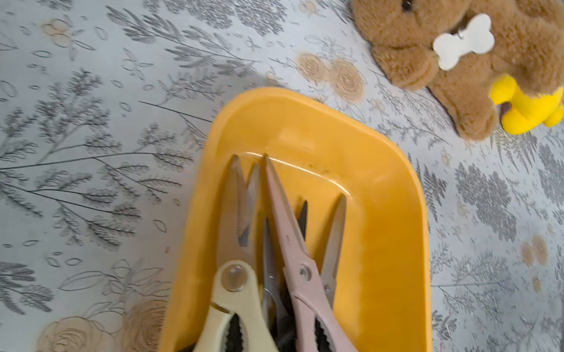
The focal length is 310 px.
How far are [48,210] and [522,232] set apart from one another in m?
0.511

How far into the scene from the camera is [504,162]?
1.392 ft

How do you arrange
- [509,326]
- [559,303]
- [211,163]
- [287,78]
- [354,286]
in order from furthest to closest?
[559,303]
[509,326]
[287,78]
[354,286]
[211,163]

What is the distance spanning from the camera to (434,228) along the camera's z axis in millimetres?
318

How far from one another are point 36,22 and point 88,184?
0.325ft

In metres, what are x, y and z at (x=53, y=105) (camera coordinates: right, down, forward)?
(-0.133, -0.038, 0.197)

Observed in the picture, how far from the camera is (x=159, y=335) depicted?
184mm

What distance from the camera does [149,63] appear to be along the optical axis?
0.756 feet

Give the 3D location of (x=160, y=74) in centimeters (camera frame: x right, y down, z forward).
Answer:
(-8.5, -6.7, 23.2)

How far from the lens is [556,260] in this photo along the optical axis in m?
0.423

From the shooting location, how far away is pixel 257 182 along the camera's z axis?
0.773ft

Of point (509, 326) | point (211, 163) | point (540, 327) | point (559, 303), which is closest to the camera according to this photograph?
point (211, 163)

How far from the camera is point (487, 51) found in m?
0.309

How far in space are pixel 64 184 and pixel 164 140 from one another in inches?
2.41

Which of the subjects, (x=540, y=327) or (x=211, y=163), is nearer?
(x=211, y=163)

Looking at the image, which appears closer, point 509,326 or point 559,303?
point 509,326

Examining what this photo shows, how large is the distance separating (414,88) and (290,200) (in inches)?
7.78

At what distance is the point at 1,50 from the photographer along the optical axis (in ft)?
0.634

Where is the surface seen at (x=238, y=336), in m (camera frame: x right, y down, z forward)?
(-0.025, 0.089, 0.180)

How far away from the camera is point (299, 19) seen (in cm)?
31.2

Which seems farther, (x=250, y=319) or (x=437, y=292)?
(x=437, y=292)

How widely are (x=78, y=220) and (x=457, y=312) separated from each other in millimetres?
337

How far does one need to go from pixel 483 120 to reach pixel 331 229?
24.9 centimetres
